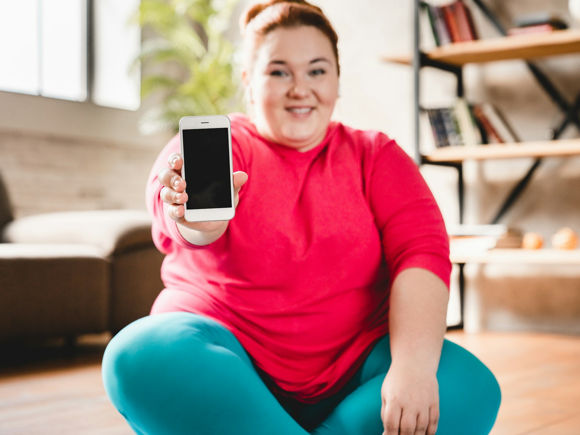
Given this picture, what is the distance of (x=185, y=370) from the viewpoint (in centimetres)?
82

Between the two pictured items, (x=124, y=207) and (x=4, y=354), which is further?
(x=124, y=207)

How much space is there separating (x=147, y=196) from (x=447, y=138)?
1942 millimetres

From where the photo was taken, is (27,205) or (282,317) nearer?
(282,317)

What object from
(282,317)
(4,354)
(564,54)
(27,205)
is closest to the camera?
(282,317)

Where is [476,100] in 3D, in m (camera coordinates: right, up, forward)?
(0.84, 0.53, 2.90)

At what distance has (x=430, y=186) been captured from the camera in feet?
9.80

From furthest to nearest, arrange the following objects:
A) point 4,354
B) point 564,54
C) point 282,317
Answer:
1. point 564,54
2. point 4,354
3. point 282,317

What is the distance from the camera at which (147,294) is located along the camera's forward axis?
223cm

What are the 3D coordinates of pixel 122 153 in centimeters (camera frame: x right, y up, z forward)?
(-93, 35, 359)

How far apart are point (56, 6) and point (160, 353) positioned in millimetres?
3170

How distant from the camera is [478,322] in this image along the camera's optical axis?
283cm

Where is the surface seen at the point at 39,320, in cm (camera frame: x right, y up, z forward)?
(-76, -31, 197)

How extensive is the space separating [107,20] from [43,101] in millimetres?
770

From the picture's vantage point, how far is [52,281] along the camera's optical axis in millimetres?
1993

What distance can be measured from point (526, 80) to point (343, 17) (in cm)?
100

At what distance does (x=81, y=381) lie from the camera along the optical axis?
175 centimetres

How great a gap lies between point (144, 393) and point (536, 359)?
161cm

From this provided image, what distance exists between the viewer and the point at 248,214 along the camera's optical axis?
97 cm

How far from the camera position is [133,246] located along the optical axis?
2204 millimetres

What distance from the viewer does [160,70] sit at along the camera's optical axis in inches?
153

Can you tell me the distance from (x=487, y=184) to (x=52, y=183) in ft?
6.92

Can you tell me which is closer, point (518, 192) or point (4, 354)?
point (4, 354)
